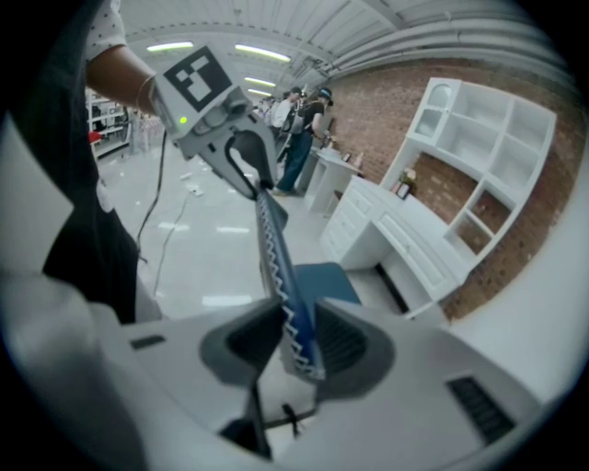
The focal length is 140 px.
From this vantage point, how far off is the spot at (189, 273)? 0.797m
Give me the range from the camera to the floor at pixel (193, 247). 0.949m
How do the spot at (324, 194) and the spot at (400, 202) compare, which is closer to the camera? the spot at (400, 202)
